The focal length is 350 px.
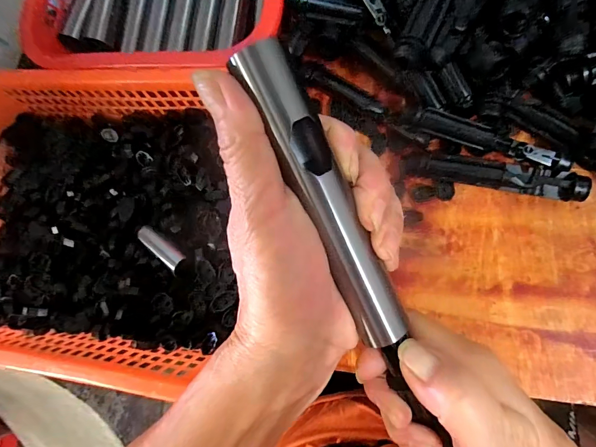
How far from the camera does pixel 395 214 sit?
0.160 m

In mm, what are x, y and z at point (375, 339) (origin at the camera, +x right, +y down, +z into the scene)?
(38, 56, 165)

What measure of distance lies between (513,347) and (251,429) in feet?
0.760

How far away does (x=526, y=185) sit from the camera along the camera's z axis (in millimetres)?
277

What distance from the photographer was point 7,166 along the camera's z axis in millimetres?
393

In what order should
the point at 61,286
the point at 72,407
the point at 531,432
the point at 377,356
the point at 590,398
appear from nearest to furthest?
the point at 531,432, the point at 377,356, the point at 590,398, the point at 61,286, the point at 72,407

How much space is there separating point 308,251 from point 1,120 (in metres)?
0.392

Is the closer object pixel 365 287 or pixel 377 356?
pixel 365 287

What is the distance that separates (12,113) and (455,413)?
460 mm

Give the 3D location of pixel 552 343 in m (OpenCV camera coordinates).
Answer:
(0.211, 0.099, 0.268)

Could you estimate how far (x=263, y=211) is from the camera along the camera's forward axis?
138 millimetres

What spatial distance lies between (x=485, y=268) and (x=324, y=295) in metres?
0.213

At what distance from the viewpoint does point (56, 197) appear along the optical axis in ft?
1.227

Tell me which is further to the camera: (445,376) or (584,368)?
(584,368)

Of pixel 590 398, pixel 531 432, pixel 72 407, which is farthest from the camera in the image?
pixel 72 407

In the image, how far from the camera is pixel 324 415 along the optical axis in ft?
1.131

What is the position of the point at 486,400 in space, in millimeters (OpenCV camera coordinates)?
(78, 73, 137)

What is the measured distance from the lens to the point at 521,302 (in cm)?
27.9

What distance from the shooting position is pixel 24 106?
379 mm

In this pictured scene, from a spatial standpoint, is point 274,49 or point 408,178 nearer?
point 274,49

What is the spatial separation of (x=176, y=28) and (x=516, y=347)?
68.5 cm

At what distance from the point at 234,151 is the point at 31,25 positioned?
1.062ft

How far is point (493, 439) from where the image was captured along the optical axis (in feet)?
0.435
